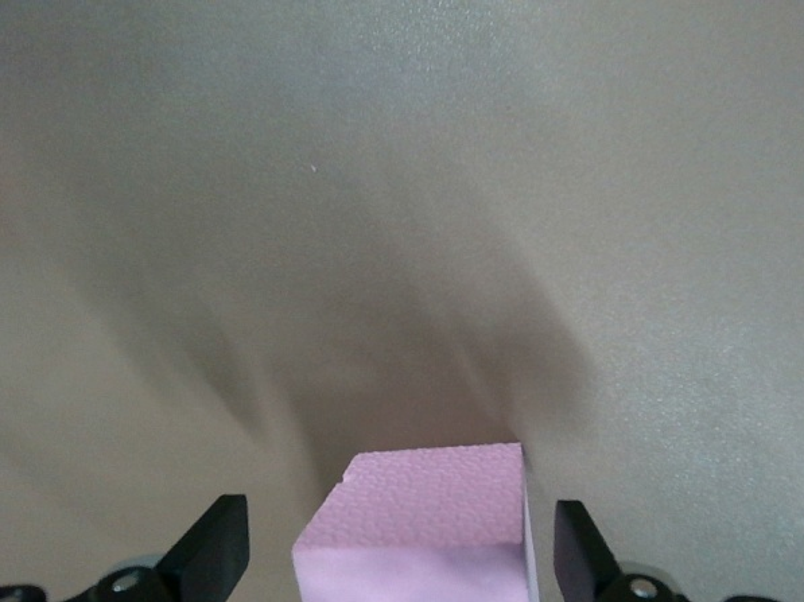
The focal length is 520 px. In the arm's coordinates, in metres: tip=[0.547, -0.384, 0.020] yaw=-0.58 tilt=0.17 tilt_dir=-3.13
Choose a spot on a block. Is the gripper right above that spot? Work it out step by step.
Block: pixel (419, 552)
Where the gripper would land: (402, 526)
Error right in the image ≈ 0.011 m
Error up in the image ≈ 0.013 m, after correcting for the viewing angle (in raw pixels, the point is below the landing spot)
Image right, in the arm's axes = (cos(yaw), sin(yaw)) = (cos(-0.58), sin(-0.58)) = (0.836, -0.548)
Image up, in the arm's axes = (-sin(yaw), cos(yaw)) = (0.548, 0.836)
Move = error right · image right + error up · image up = 0.011 · (0.836, -0.548) + 0.013 · (0.548, 0.836) = (0.016, 0.005) m
Target = tip + move = (0.547, -0.384) + (0.016, 0.005) = (0.563, -0.379) m
Distance to move = √(0.016² + 0.005²) = 0.017 m
Lined up (within 0.02 m)? 0.017 < 0.02, so yes
